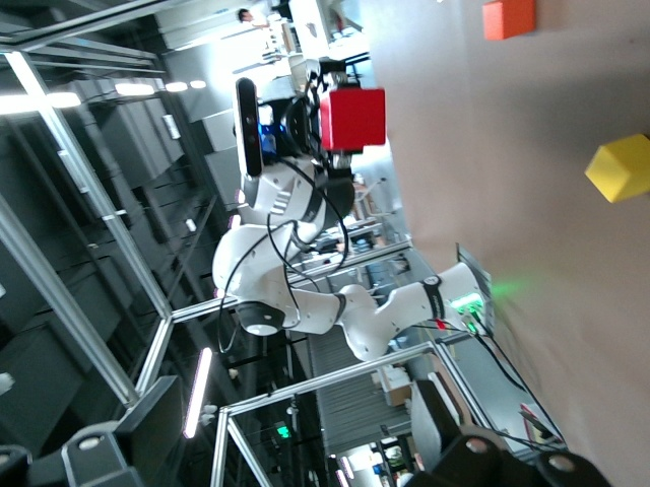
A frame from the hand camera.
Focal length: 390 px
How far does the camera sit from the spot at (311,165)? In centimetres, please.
44.9 cm

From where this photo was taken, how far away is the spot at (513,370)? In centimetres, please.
103.5 cm

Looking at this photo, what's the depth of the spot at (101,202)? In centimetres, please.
150.2 cm

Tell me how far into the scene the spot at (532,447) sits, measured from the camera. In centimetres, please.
102.3 cm

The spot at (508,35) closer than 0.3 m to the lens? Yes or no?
no

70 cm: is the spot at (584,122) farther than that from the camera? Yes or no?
no

